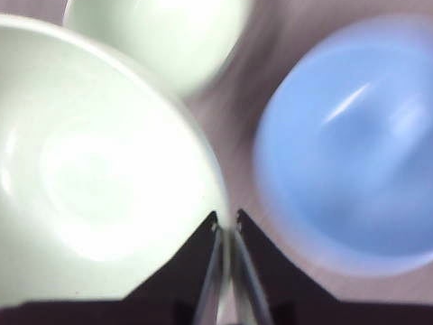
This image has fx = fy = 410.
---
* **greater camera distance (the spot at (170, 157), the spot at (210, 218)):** The spot at (170, 157).
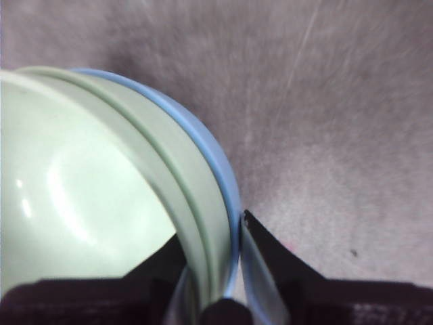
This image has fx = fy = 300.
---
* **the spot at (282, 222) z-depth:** 18 centimetres.
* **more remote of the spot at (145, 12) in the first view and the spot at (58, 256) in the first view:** The spot at (145, 12) in the first view.
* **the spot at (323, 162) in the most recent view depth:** 17 centimetres.
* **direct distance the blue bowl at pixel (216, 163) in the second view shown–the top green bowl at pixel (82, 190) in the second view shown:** 8 centimetres.
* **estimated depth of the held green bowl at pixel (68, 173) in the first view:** 18 centimetres.
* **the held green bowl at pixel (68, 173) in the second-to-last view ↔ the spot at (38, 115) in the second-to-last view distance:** 3 centimetres.
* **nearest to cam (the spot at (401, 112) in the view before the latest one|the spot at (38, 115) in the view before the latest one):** The spot at (38, 115) in the view before the latest one.
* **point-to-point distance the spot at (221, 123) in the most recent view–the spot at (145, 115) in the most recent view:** 9 centimetres.
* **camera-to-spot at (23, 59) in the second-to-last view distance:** 15 centimetres.
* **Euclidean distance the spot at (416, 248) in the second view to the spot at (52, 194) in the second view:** 19 centimetres.
